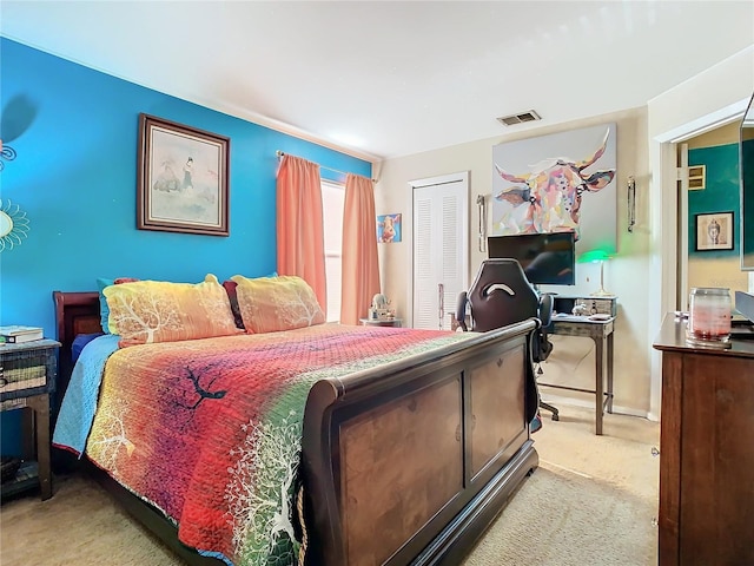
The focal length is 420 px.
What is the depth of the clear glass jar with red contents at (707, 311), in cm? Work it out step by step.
Endpoints: (710, 287), (710, 342)
Real span ≈ 18.1 cm
Apparent span = 342 - 287 = 55 px
Depth = focal length · real span / apparent span = 420 · 18.1 / 55 = 138.2 cm
